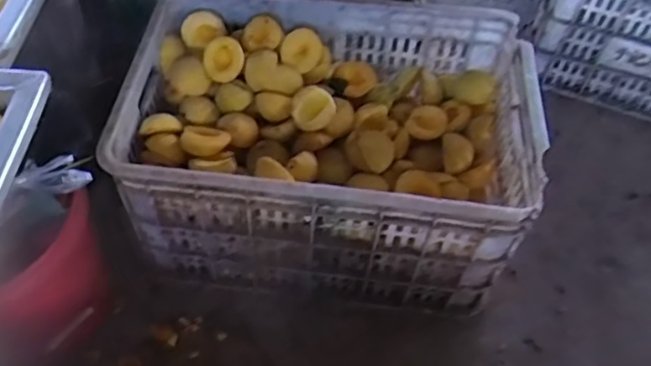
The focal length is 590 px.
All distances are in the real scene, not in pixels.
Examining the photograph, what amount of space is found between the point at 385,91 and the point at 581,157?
1.737ft

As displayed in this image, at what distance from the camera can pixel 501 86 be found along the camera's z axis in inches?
35.75

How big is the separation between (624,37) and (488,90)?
35.3 centimetres

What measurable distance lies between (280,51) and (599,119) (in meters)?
0.628

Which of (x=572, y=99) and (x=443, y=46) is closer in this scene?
(x=443, y=46)

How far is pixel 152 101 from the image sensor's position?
0.828 meters

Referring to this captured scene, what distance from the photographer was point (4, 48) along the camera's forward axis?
0.525 meters

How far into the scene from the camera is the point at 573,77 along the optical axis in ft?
3.905

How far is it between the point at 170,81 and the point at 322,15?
250mm

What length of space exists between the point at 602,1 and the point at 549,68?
182mm

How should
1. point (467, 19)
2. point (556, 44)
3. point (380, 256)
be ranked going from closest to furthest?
point (380, 256) → point (467, 19) → point (556, 44)

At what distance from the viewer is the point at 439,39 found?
0.903m

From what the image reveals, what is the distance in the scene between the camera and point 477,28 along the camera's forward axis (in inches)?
35.22

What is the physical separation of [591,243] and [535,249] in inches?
3.58

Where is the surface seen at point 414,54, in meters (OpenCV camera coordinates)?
(0.137, -0.201, 0.941)

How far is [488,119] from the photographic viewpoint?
0.912 meters

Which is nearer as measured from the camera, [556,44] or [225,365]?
[225,365]

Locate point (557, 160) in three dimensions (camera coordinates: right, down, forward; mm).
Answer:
(482, -46, 1284)

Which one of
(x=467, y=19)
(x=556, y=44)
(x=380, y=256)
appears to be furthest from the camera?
(x=556, y=44)

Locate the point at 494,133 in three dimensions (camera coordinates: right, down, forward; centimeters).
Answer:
(24.7, -7.2, 89.7)

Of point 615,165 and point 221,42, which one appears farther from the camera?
point 615,165

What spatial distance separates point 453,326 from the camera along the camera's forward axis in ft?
2.860

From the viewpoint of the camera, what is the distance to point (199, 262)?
868mm
